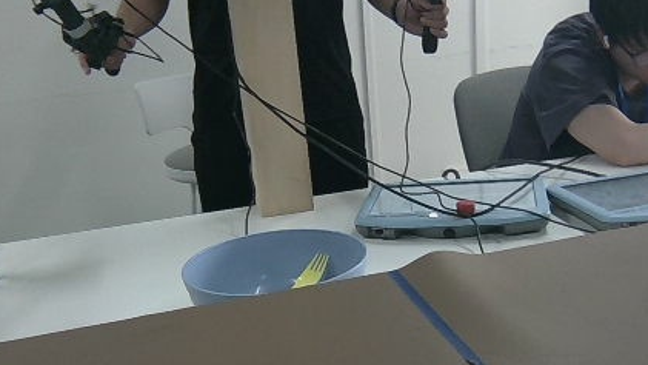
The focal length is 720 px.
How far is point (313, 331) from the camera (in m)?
0.579
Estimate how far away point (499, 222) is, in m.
1.037
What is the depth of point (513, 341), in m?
0.540
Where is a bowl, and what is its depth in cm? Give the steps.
Position in the image: (257, 264)
Opposite edges: (182, 277), (364, 245)
Span in the image = √((364 - 182)² + (277 - 245)²) = 185 px
Physical span ≈ 19.5 cm
Depth = focal length · physical span / span in the image = 720 · 19.5 / 185 = 75.9 cm
